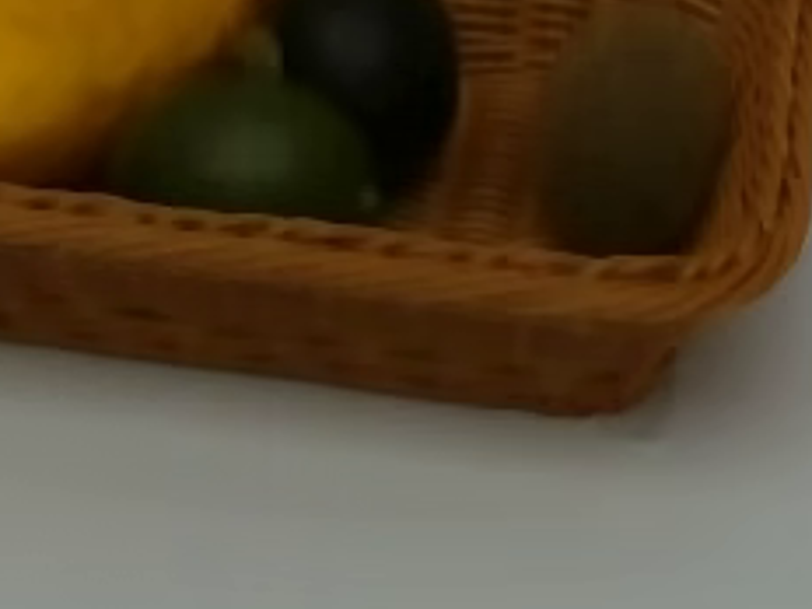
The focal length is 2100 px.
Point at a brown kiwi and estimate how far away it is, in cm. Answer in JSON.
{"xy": [642, 96], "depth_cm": 56.0}
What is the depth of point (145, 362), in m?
0.57
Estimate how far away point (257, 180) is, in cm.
52.9
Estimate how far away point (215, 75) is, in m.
0.56
